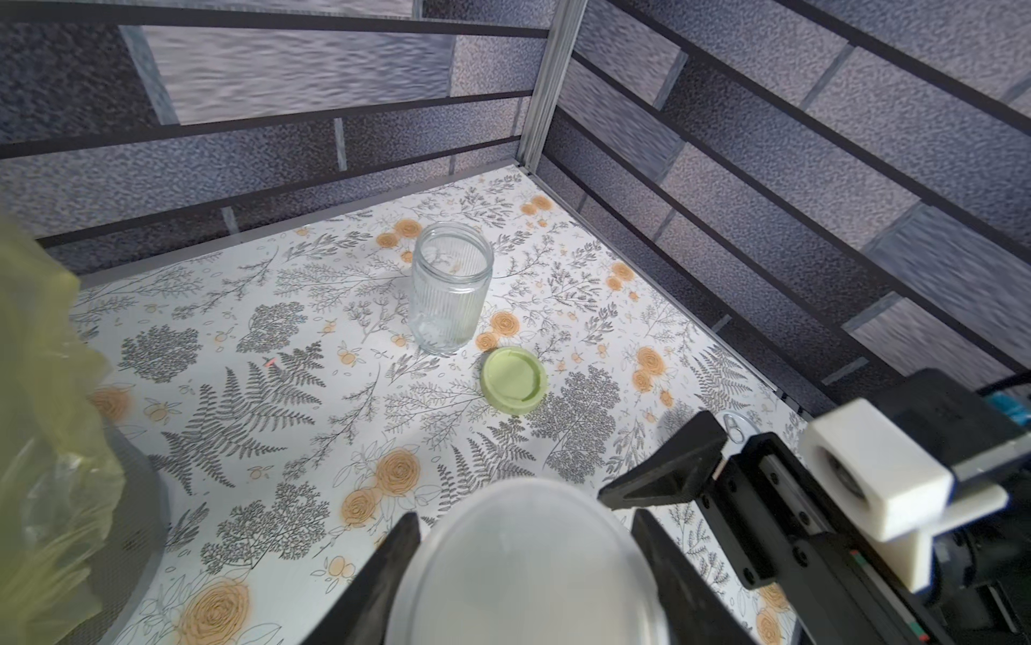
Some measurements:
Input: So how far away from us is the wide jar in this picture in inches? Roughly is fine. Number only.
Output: 15
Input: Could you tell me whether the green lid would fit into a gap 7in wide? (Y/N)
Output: Y
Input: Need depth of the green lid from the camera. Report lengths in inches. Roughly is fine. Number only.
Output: 17
